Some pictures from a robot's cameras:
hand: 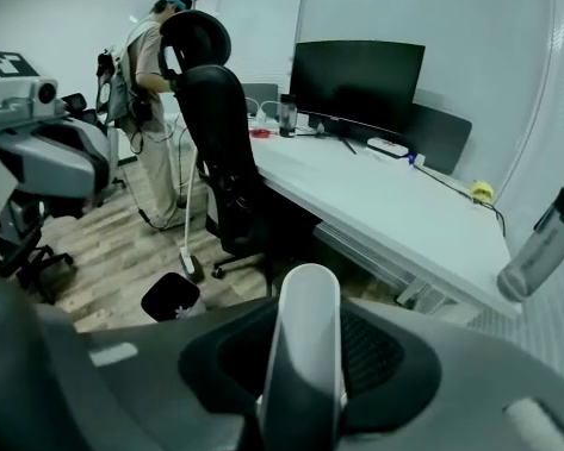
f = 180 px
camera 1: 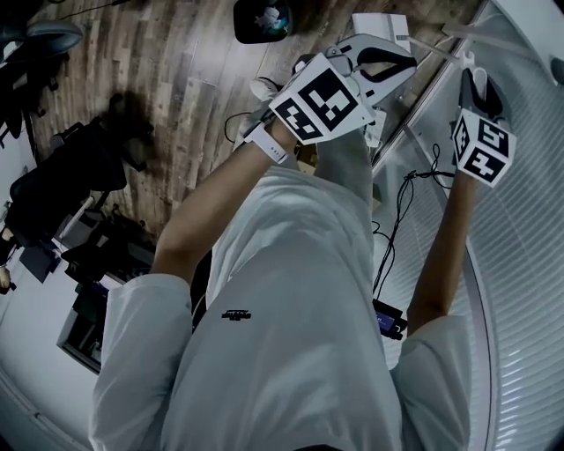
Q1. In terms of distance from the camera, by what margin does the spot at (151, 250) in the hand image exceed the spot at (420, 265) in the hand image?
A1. Estimated 946 mm.

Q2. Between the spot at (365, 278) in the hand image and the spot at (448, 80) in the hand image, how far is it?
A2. About 1170 mm, straight-line.

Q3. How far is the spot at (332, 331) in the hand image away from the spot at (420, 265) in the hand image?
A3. Around 280 mm, point to point.

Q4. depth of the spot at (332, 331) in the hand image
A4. It's 81 mm away.

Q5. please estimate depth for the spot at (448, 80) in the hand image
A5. About 394 mm from the camera.

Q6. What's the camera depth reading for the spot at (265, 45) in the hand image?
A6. Depth: 961 mm.

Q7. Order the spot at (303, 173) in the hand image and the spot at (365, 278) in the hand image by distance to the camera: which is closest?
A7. The spot at (303, 173) in the hand image sits closer.

